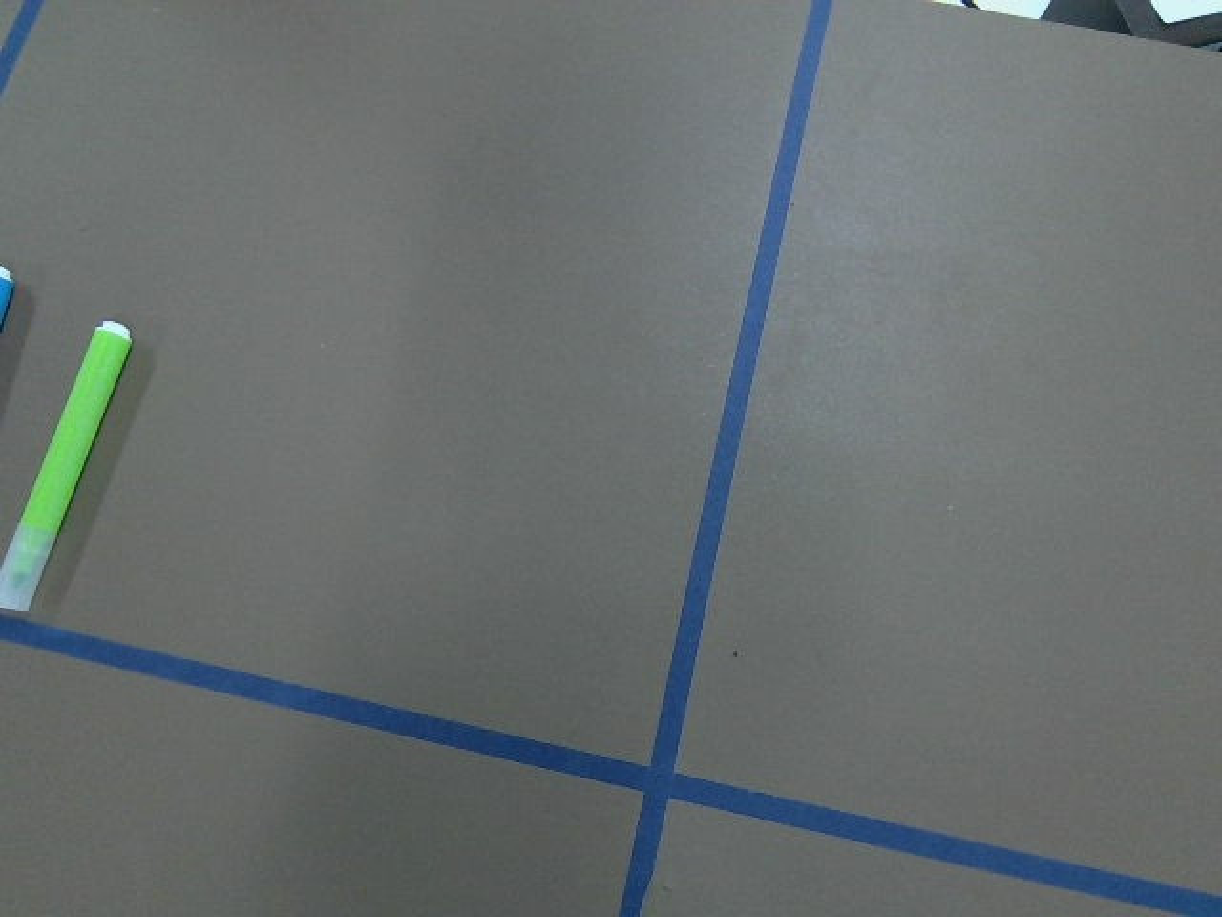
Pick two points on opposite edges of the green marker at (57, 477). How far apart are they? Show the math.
Actual span ≈ 13.3 cm
Opposite edges: (6, 609), (119, 322)
Span in pixels = √((119 - 6)² + (609 - 322)²) = 308 px
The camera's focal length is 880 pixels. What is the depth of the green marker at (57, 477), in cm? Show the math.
Distance = focal length · actual span / span in pixels = 880 · 13.3 / 308 = 38.0 cm
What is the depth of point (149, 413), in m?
0.403
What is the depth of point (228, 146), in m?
0.437
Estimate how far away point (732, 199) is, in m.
0.428
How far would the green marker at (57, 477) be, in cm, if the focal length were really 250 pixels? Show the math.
Distance = focal length · actual span / span in pixels = 250 · 13.3 / 308 = 10.8 cm
